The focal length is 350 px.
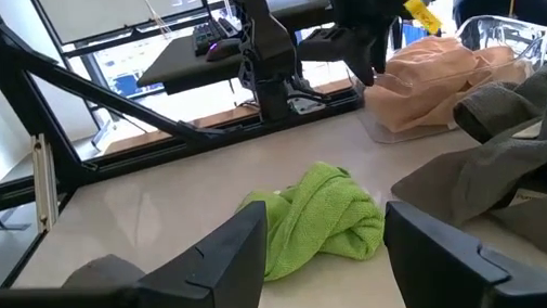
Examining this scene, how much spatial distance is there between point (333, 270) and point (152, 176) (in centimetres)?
38.0

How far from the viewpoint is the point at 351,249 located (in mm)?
326

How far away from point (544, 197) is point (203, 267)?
0.315m

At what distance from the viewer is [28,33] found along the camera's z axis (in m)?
2.836

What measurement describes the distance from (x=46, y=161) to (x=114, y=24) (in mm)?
2723

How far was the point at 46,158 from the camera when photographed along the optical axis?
1.819ft

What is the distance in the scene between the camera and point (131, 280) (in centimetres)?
28.4

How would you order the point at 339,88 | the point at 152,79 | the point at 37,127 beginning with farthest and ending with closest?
the point at 152,79
the point at 339,88
the point at 37,127

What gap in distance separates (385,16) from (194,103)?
0.715 m

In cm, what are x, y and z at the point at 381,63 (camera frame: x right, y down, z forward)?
(13.7, -11.4, 43.3)

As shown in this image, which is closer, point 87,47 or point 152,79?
point 152,79

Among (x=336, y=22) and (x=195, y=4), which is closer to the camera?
(x=336, y=22)

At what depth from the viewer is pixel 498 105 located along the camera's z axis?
1.126 ft

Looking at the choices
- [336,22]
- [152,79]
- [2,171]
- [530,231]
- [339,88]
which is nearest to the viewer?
[530,231]

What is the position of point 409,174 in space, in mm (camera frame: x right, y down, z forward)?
(157, 23, 393)

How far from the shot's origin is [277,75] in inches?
22.38

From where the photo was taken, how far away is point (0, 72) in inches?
20.02

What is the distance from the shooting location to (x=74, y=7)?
2.795 meters

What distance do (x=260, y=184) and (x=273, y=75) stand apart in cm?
18.5

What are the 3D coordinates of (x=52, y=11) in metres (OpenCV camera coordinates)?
(-1.700, -1.099, 2.797)

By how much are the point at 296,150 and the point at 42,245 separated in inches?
14.83

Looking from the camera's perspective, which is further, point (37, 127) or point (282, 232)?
point (37, 127)

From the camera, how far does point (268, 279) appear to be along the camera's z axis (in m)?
0.323
